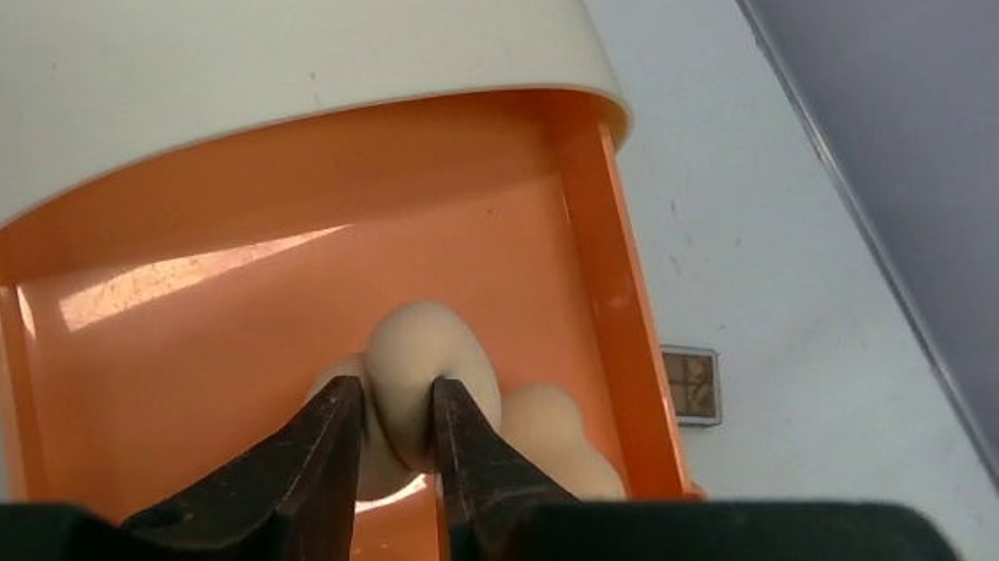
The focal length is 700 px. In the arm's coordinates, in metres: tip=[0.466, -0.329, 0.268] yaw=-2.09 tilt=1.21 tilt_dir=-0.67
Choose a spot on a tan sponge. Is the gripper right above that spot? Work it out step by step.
Tan sponge: pixel (420, 348)
Going straight down, the gripper lands at: (396, 393)
Error right in the picture ≈ 0.003 m
Error up in the picture ≈ 0.009 m
Picture right, in the arm's axes = (cos(yaw), sin(yaw)) = (cos(-2.09), sin(-2.09)) = (-0.496, -0.868)
Picture up, in the arm's axes = (-sin(yaw), cos(yaw)) = (0.868, -0.496)
Move = error right × picture right + error up × picture up = 0.003 × (-0.496, -0.868) + 0.009 × (0.868, -0.496) = (0.006, -0.007) m
Target = tip + move = (0.466, -0.329) + (0.006, -0.007) = (0.472, -0.336) m
Distance to move = √(0.006² + (-0.007)²) = 0.009 m
Lined up (within 0.02 m)? 0.009 < 0.02, so yes
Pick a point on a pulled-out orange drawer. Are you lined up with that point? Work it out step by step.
Pulled-out orange drawer: pixel (225, 329)
Going straight down, the gripper lands at: (396, 393)
Error right in the picture ≈ -0.032 m
Error up in the picture ≈ 0.028 m
Picture right, in the arm's axes = (cos(yaw), sin(yaw)) = (cos(-2.09), sin(-2.09)) = (-0.496, -0.868)
Picture up, in the arm's axes = (-sin(yaw), cos(yaw)) = (0.868, -0.496)
Move = error right × picture right + error up × picture up = -0.032 × (-0.496, -0.868) + 0.028 × (0.868, -0.496) = (0.040, 0.014) m
Target = tip + move = (0.466, -0.329) + (0.040, 0.014) = (0.506, -0.315) m
Distance to move = √(0.040² + 0.014²) = 0.042 m
Lined up (within 0.02 m)? 0.042 ≥ 0.02, so no
